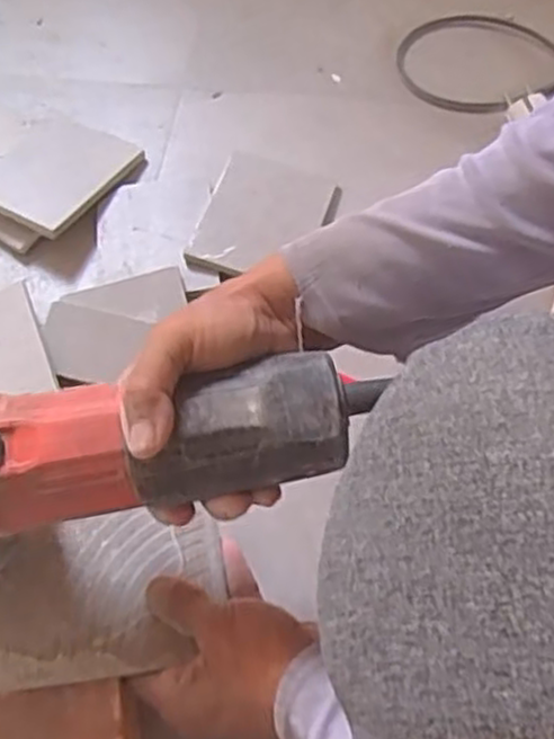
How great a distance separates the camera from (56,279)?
2.033 feet

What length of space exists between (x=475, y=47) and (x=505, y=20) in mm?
53

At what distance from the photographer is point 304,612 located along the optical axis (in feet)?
1.760

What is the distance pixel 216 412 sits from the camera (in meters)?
0.379

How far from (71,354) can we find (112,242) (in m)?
0.105

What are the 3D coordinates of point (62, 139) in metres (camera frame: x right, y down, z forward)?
(-0.188, -0.202, 0.673)

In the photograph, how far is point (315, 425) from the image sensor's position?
381mm

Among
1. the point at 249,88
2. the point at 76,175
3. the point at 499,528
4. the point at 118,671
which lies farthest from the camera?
the point at 249,88

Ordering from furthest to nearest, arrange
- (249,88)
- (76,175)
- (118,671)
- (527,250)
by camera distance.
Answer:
(249,88)
(76,175)
(118,671)
(527,250)

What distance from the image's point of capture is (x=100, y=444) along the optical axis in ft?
1.256

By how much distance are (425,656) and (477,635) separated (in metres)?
0.013

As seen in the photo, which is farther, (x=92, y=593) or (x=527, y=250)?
(x=92, y=593)

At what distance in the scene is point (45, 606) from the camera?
1.512 ft

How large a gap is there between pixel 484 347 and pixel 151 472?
0.770ft

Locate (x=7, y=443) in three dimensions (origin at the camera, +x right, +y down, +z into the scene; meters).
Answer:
(-0.126, 0.032, 0.386)

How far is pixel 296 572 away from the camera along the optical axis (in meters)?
0.540

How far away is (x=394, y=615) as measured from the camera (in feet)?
0.570

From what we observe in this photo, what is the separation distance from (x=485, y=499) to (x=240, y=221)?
49.2cm

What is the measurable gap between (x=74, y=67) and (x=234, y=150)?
0.185 meters

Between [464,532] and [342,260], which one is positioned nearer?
[464,532]

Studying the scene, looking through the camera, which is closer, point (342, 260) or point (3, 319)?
point (342, 260)

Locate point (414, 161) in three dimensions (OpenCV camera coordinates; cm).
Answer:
(12.1, -18.4, 68.8)

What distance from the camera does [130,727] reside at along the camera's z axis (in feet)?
1.506
